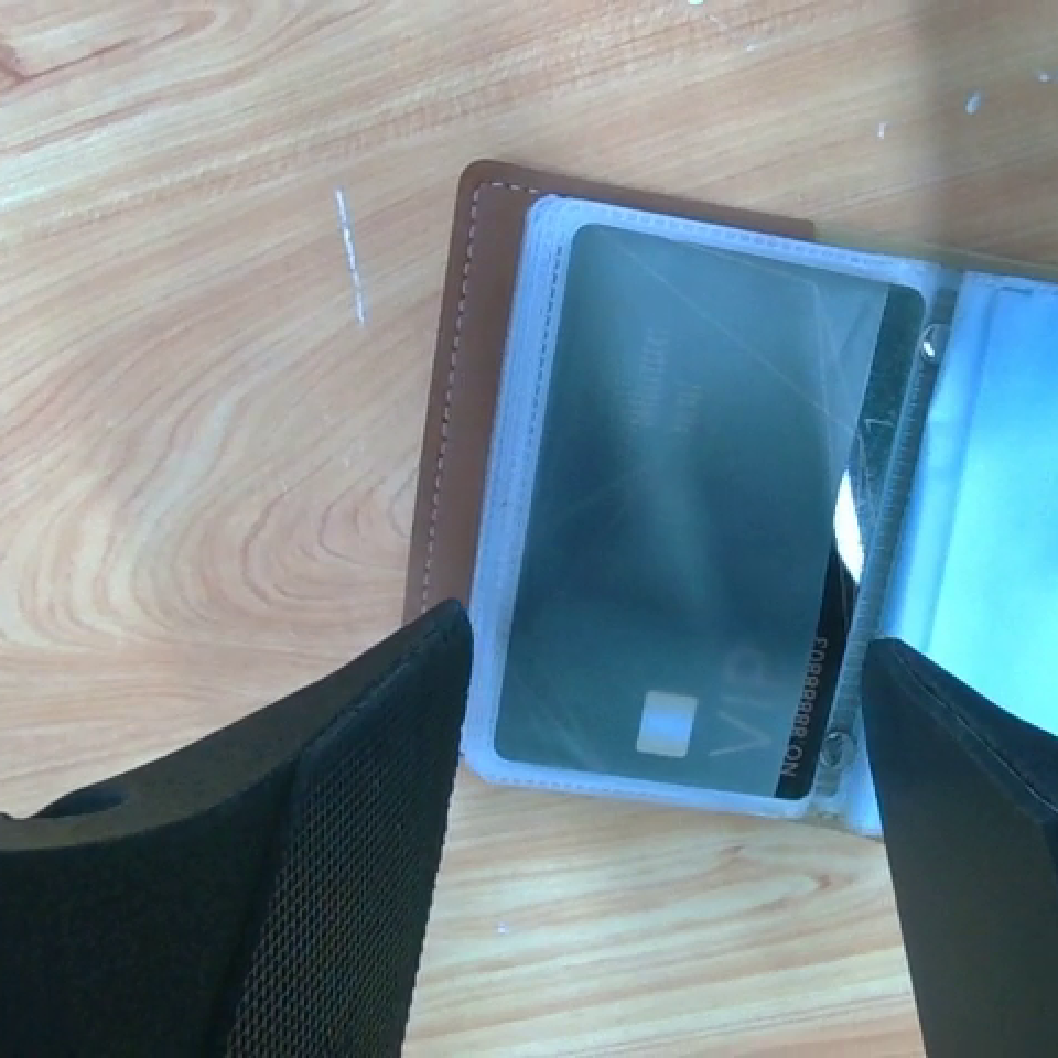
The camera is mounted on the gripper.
How far does the grey VIP card seen at (715, 340) lie from the point of view of this shot?
About 143 mm.

Figure out the length of the grey VIP card seen at (715, 340).
around 84 mm

What does the grey VIP card seen at (715, 340) measure across?
Somewhere near 47 mm.

